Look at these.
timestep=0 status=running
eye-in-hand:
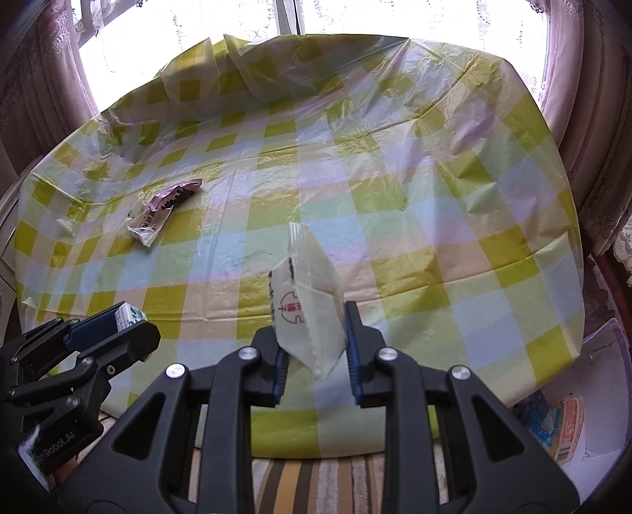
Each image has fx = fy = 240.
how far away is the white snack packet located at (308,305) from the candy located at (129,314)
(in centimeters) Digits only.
11.0
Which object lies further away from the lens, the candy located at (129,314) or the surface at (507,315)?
surface at (507,315)
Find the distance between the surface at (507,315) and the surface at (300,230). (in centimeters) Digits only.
18.2
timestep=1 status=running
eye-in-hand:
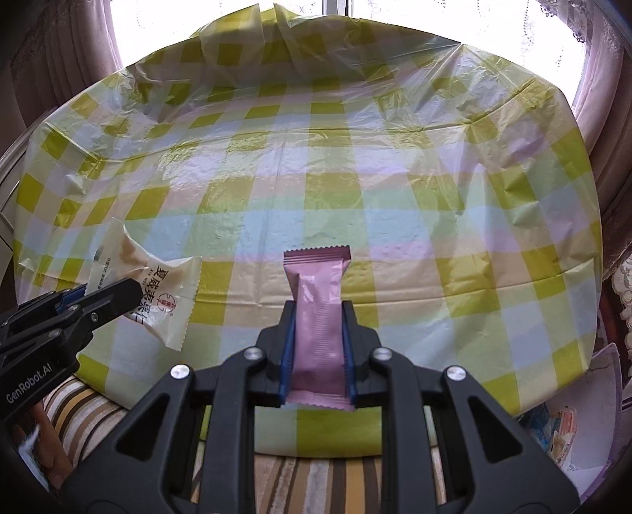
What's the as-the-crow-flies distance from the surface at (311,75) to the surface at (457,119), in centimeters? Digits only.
31.3
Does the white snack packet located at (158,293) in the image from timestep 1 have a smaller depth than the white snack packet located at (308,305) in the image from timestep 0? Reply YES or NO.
NO
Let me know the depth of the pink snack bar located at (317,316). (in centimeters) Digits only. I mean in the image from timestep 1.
10.1
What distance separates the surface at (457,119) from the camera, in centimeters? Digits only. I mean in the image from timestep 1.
29.0
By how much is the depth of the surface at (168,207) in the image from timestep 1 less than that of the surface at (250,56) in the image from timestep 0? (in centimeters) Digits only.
15.8
